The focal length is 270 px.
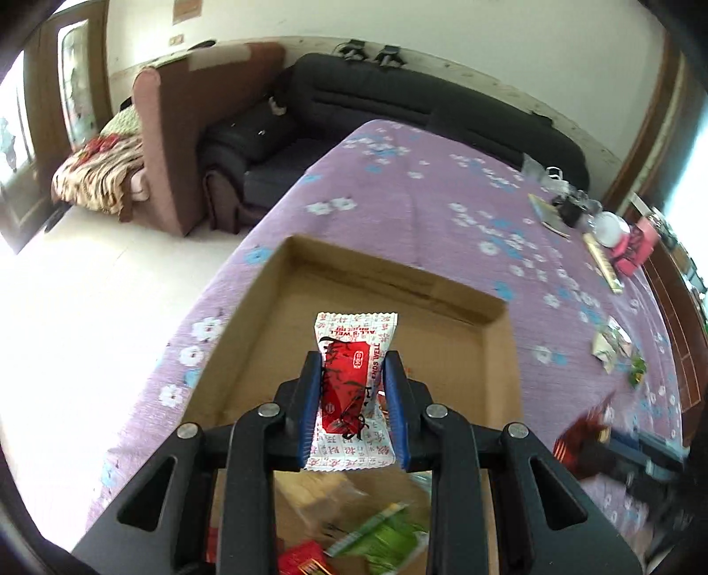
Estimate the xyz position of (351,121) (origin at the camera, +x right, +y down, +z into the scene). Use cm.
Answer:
(-0.1, -84.0, 115.3)

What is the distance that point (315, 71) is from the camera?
1059mm

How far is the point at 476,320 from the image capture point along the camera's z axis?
0.231m

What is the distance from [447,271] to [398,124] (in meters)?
0.454

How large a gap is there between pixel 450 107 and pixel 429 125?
157 millimetres

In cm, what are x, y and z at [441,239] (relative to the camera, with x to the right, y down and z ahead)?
(10.8, -6.2, 30.7)

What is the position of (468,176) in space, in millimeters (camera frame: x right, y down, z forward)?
(222, -218, 449)

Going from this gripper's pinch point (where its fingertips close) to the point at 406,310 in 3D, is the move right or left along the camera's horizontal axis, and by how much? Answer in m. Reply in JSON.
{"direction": "right", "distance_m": 0.048}

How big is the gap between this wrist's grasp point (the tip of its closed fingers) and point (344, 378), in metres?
0.023

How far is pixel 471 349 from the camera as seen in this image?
0.219m

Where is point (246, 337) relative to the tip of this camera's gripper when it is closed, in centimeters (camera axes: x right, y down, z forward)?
(-7.2, -0.4, 4.5)

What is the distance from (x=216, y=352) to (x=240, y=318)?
3.0cm

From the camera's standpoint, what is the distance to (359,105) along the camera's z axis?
113.9cm

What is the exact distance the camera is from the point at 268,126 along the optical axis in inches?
40.87

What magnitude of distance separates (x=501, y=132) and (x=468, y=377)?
4.637 ft

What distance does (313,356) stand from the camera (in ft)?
0.359

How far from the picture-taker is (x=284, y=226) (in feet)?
0.883

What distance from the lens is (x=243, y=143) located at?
939 mm

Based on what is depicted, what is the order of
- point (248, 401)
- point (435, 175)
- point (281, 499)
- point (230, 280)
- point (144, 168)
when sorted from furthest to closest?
point (144, 168) → point (435, 175) → point (230, 280) → point (248, 401) → point (281, 499)

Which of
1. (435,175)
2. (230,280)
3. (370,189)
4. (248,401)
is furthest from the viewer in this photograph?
(435,175)

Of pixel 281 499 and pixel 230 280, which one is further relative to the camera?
pixel 230 280

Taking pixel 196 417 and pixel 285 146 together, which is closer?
pixel 196 417

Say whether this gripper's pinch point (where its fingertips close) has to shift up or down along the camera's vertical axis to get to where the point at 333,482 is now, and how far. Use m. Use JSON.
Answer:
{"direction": "down", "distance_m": 0.074}

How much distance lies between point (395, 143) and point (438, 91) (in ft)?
3.208

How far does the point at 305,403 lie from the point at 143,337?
115.6cm

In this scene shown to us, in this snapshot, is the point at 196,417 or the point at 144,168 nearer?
the point at 196,417

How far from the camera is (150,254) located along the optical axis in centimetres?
110.9
